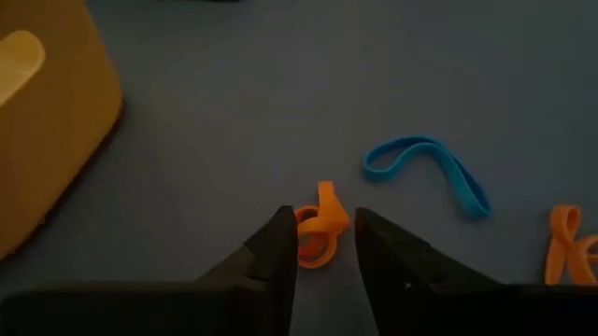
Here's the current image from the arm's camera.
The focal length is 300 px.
What is the remaining forward travel for the fingers to reach the yellow bin located at (61,96)? I need it in inches.
Answer: Around 1.0 inches to go.
Compute the lateral displacement of the yellow bin located at (61,96) from the center of the fingertips. I need it in inches.
Answer: Roughly 4.2 inches left.
For the hand to aim right at the yellow bin located at (61,96), up or down according to its camera?
Answer: Move up in the image.
